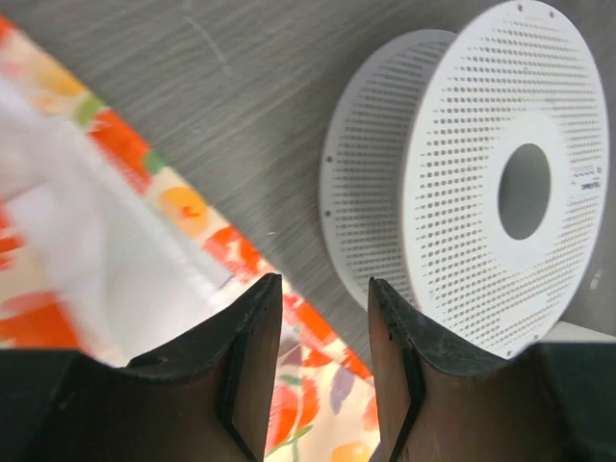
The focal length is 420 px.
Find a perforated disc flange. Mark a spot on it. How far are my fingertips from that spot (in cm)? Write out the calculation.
Where the fingertips would meet: at (323, 283), depth ~ 14.9 cm
Perforated disc flange: at (365, 143), depth ~ 24.3 cm
Forward = object depth - fingertip depth = 24.3 - 14.9 = 9.4 cm
Right of the fingertips ~ 2.3 cm
Down from the fingertips ~ -7.0 cm
Distance = sqrt(forward**2 + right**2 + down**2) = sqrt(9.4**2 + 2.3**2 + (-7.0)**2) = 11.9 cm
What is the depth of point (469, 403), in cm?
4.9
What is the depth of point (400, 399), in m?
0.079
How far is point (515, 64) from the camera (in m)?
0.208
